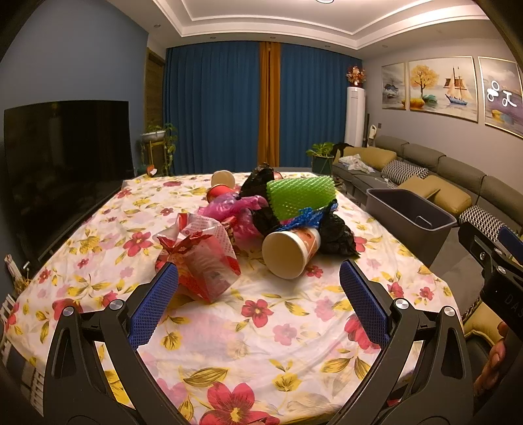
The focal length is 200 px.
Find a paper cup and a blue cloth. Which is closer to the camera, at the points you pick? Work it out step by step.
Paper cup: pixel (287, 251), depth ≈ 27.3 cm
Blue cloth: pixel (211, 81), depth ≈ 278.0 cm
Compare the depths: 27.3 < 278.0
Answer: paper cup
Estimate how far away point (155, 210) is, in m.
0.49
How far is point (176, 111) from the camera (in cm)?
290.8
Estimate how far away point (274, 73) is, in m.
2.82
